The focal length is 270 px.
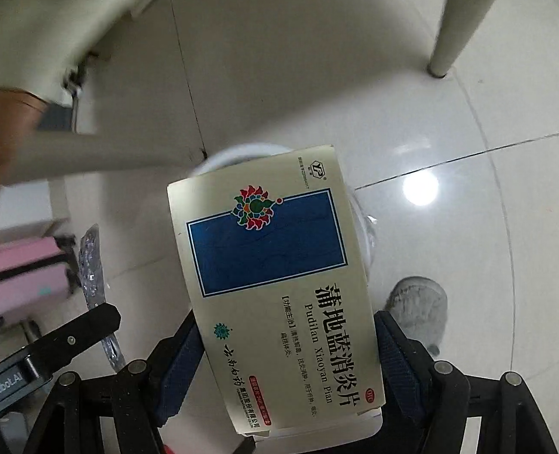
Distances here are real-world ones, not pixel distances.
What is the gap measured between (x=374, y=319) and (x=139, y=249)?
79.3 centimetres

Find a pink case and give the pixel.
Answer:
(25,278)

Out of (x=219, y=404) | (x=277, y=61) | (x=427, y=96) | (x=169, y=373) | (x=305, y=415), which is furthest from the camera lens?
(x=219, y=404)

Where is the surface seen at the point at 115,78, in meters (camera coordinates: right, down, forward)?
(-0.595, -0.547, 0.713)

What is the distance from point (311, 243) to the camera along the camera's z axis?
3.83 inches

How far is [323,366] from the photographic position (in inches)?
3.72

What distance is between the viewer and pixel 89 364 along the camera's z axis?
995mm

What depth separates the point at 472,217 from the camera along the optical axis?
409 mm

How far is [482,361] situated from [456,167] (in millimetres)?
433

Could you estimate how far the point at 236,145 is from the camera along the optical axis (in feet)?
1.865

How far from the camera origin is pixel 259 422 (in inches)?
3.75

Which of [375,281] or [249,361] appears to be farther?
[375,281]

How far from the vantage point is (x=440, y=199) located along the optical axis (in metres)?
0.431

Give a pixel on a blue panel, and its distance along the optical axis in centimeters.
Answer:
[274, 278], 9.7 centimeters

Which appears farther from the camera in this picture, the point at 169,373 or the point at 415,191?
the point at 415,191

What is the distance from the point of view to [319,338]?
95mm

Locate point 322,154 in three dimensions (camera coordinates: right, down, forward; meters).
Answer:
(0.017, -0.029, 0.100)

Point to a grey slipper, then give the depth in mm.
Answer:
(419, 309), 449 mm

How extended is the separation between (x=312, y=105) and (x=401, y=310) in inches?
17.54

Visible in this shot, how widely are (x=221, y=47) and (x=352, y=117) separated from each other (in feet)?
1.257
